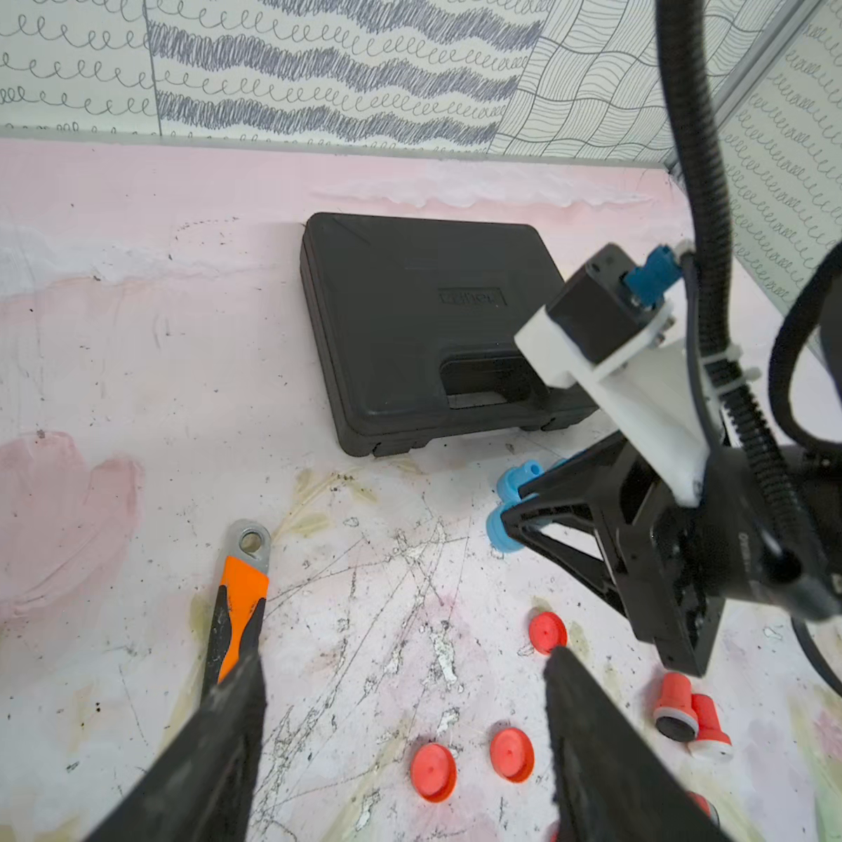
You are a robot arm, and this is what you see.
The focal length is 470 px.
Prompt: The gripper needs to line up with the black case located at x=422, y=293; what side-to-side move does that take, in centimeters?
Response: right 1.3 cm

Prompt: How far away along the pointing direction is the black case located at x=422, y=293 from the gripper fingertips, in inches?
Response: roughly 12.1 in

